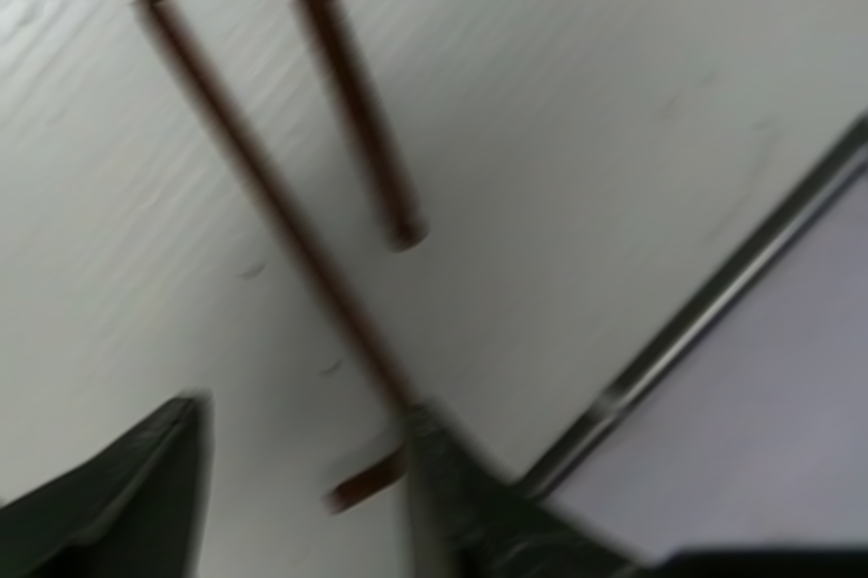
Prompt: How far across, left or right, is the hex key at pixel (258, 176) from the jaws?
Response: Left by 13 mm.

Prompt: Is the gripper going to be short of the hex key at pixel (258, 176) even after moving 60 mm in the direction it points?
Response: Yes.

